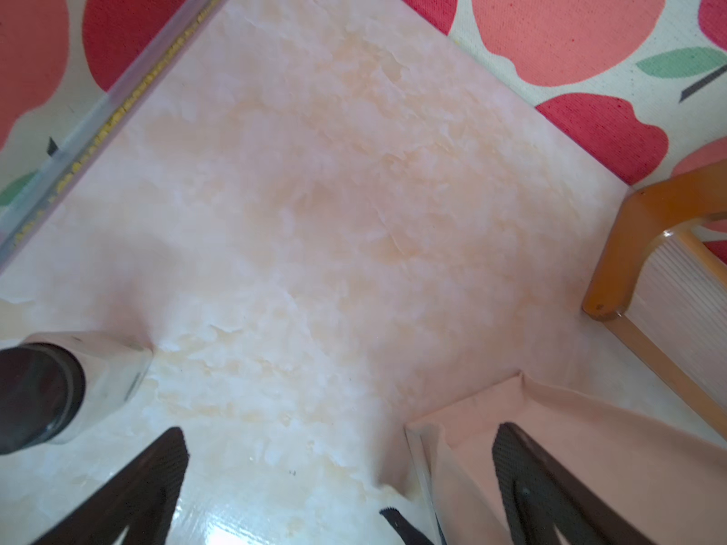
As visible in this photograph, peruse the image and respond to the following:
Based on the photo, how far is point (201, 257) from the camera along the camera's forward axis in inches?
9.67

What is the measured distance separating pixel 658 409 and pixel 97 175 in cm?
63.3

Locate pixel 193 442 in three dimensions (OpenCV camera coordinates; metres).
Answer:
(-0.131, 0.122, 0.226)

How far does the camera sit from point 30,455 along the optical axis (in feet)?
0.623

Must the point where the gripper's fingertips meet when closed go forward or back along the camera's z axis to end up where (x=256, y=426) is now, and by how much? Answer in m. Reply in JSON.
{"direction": "forward", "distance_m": 0.147}

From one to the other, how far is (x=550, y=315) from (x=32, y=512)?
0.477 m

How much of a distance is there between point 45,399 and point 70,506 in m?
0.139

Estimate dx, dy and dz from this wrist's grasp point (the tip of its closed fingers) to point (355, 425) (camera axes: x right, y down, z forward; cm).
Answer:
(0.0, 7.7, 17.6)

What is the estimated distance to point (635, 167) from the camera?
457mm

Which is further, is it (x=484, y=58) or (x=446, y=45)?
(x=484, y=58)

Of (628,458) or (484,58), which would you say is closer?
(628,458)

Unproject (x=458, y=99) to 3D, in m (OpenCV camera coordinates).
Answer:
(0.110, -0.191, 0.368)

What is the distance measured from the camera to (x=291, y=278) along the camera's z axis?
27.0 centimetres

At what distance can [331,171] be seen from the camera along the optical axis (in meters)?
0.298

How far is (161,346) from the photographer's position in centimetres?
22.6

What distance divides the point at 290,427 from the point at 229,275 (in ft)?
0.425

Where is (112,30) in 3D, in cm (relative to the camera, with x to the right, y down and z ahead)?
(-22.3, -20.2, 24.8)

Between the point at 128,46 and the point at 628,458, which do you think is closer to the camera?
the point at 628,458

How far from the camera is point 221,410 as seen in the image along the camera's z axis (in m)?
0.236

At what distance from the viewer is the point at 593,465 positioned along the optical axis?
0.225 metres

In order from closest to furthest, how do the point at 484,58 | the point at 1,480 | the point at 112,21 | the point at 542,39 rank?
the point at 1,480 < the point at 112,21 < the point at 542,39 < the point at 484,58

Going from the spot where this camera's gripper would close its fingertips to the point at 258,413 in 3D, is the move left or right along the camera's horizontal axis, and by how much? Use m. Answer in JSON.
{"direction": "left", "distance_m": 0.078}

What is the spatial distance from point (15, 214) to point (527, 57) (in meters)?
0.564

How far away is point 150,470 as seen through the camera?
73 mm

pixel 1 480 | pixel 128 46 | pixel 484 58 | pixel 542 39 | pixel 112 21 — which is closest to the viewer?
pixel 1 480

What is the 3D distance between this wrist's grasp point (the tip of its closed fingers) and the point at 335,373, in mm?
180

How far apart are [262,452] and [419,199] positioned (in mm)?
265
